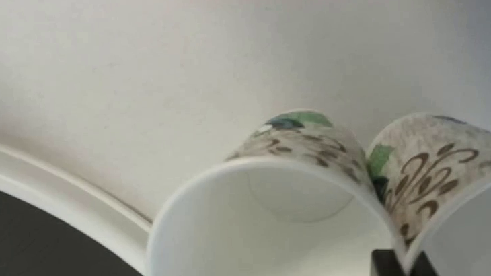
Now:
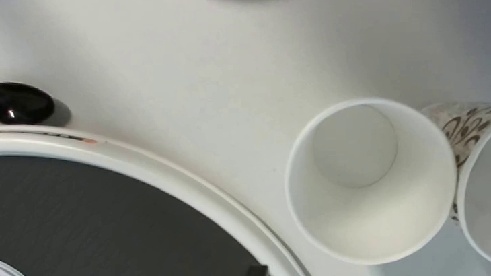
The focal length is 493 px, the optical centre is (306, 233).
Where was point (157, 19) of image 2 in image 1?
out of view
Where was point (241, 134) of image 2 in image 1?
[162, 138]
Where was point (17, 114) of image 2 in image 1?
out of view
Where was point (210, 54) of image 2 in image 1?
[118, 28]
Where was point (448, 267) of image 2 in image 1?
out of view
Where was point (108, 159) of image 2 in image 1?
out of view
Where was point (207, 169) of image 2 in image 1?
[117, 184]
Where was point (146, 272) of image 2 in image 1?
out of view
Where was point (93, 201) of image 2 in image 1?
out of view
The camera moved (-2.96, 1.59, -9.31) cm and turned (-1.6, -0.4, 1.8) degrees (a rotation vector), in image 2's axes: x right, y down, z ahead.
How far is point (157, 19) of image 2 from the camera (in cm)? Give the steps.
Match in image 1: out of view, so can't triangulate
Depth by eye ≈ 33.0 cm
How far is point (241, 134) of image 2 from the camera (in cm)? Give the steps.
Match in image 1: (162, 138)
Lens distortion: small
Corrected for the turn = (162, 138) rotated by (1.6, 0.4, -1.8) degrees = (162, 128)
Disparity in x = 162 - 241 = -79 px
Pixels from centre = 162 - 306 = -144 px
Depth = (focal length × move right - pixels from centre × move ahead) / disparity = (493 × (-2.96) - (-144) × (-9.31)) / (-79) = (-1459.28 - 1340.64) / (-79) = -2799.92 / (-79) = 35.4 cm
